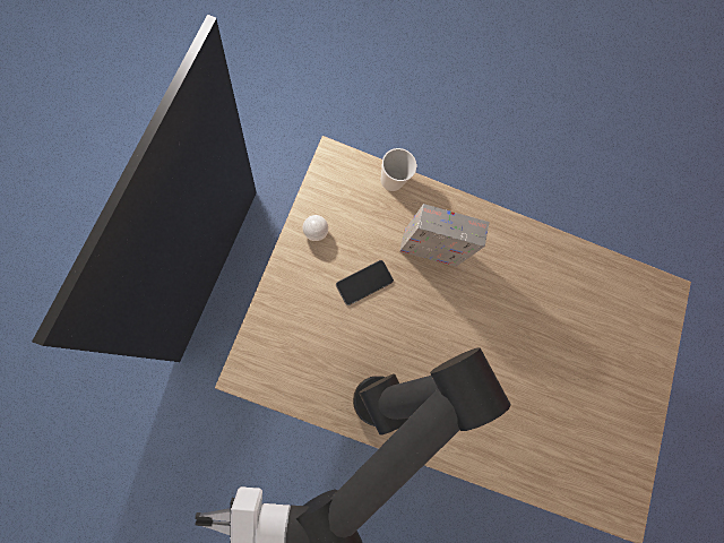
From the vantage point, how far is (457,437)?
1.20 meters

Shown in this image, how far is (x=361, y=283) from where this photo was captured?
4.065 feet

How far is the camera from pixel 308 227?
1200mm

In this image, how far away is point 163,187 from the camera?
3.562 feet

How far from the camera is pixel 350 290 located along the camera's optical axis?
123.1 centimetres

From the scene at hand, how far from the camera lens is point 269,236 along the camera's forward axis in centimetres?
196.6

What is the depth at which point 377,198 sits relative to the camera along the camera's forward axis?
51.34 inches

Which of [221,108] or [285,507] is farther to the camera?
[221,108]

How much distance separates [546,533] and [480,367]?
152.1 centimetres

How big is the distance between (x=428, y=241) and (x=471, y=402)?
19.98 inches

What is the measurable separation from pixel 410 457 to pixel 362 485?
3.97 inches

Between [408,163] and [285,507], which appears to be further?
[408,163]

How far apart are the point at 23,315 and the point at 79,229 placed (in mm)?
376

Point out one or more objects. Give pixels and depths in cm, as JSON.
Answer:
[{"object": "phone", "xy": [364, 283], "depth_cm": 124.0}, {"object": "ball", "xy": [316, 227], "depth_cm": 119.6}, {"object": "cup", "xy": [397, 169], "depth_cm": 131.2}, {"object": "box", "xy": [444, 235], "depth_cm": 108.6}]

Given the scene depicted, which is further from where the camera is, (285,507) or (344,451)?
(344,451)

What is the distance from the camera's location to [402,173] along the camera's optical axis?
4.307 ft

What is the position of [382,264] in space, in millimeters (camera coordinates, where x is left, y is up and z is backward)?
(-55, 19, -1258)

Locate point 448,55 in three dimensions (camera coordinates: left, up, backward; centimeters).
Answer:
(-41.1, 102.2, -226.4)
